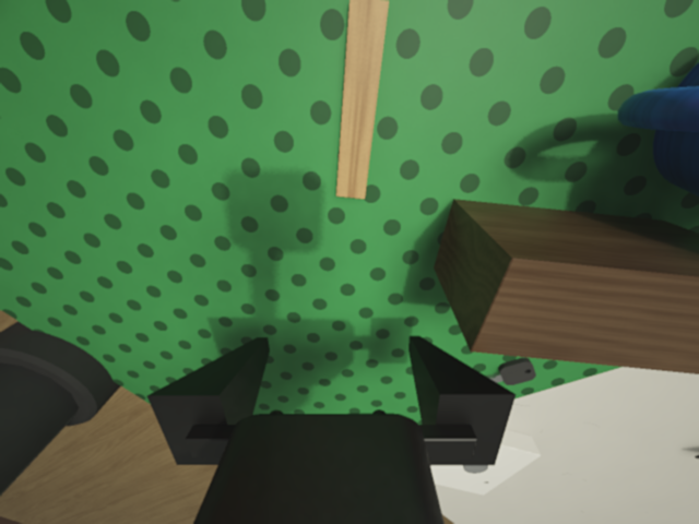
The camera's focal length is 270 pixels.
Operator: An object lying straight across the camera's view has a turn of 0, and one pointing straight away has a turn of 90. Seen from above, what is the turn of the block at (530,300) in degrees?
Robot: 5
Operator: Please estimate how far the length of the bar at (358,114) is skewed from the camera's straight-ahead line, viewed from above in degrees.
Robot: 1
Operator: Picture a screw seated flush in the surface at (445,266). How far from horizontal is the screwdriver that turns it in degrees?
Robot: 0
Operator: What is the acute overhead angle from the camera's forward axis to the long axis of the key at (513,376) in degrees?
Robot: 56
